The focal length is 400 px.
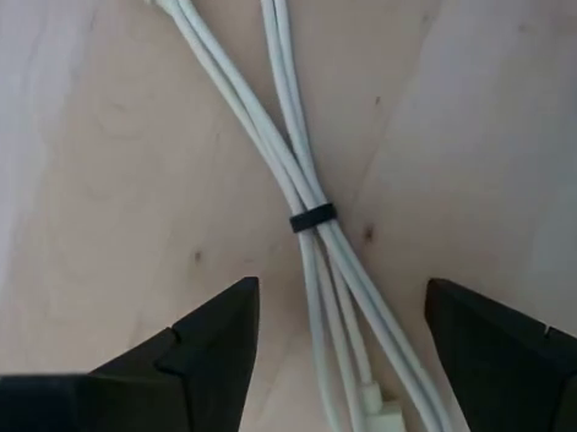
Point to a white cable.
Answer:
(309, 206)

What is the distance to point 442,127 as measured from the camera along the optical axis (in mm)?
87

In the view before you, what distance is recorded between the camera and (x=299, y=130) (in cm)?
9.3

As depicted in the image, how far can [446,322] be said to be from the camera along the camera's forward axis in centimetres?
9.0

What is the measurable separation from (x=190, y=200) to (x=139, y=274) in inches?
0.97

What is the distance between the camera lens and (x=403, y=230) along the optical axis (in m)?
0.091

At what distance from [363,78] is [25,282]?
0.105 m

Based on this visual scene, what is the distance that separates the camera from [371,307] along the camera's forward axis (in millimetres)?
93

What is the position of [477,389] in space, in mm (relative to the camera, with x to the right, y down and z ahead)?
(39, 36, 79)

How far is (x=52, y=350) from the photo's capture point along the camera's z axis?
112mm

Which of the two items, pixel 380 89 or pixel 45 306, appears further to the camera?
pixel 45 306

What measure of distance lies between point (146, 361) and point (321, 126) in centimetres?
6.1

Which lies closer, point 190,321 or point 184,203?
point 190,321

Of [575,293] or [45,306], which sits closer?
[575,293]

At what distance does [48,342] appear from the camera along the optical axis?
4.42 inches

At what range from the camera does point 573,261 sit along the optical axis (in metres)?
0.083

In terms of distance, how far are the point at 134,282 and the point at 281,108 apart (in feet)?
0.193

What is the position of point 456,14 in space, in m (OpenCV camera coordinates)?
(0.037, -0.044, 0.085)
